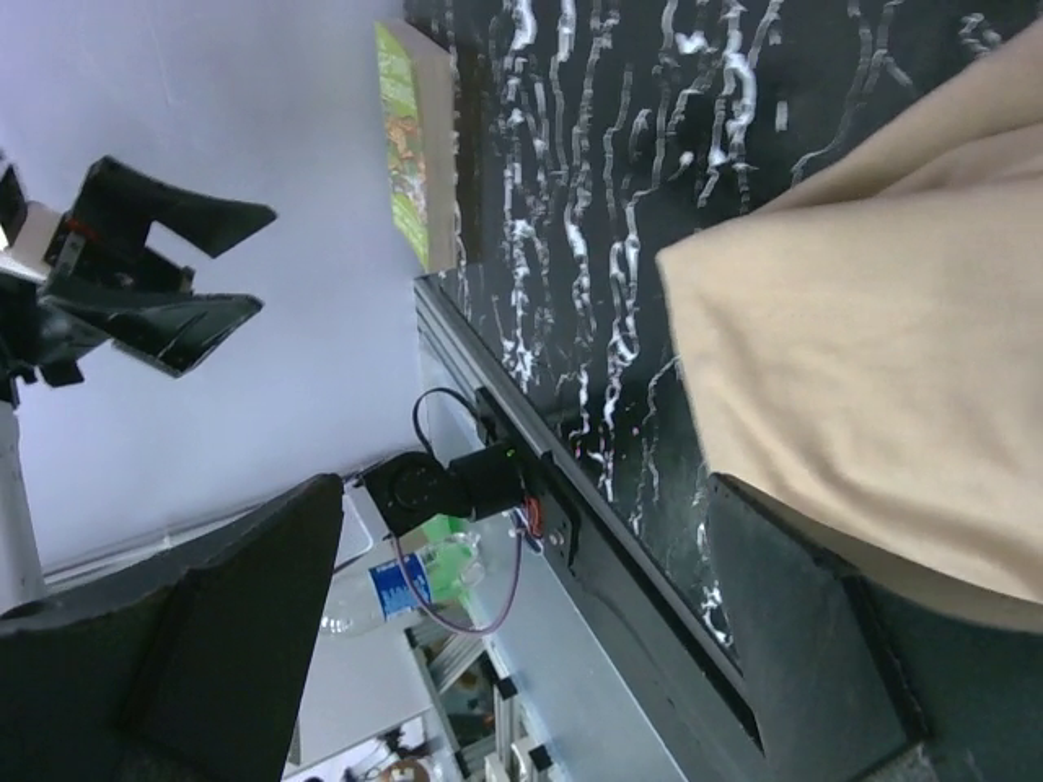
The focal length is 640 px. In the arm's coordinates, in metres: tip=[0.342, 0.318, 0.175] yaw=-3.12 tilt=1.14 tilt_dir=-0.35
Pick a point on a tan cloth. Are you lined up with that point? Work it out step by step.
Tan cloth: pixel (856, 321)
Where the gripper would land if lowered straight down: (871, 370)
Gap right in the picture ≈ -0.010 m
Gap up in the picture ≈ 0.013 m
Picture right, in the arm's axes = (cos(yaw), sin(yaw)) = (cos(-3.12), sin(-3.12)) = (-1.000, -0.022)
Picture up, in the arm's axes = (-sin(yaw), cos(yaw)) = (0.022, -1.000)
Move = gap right × picture right + gap up × picture up = -0.010 × (-1.000, -0.022) + 0.013 × (0.022, -1.000) = (0.010, -0.013) m
New position = tip + move = (0.342, 0.318) + (0.010, -0.013) = (0.352, 0.305) m
Length of the move = √(0.010² + (-0.013)²) = 0.016 m
Lined up (within 0.02 m)? 0.016 < 0.02, so yes
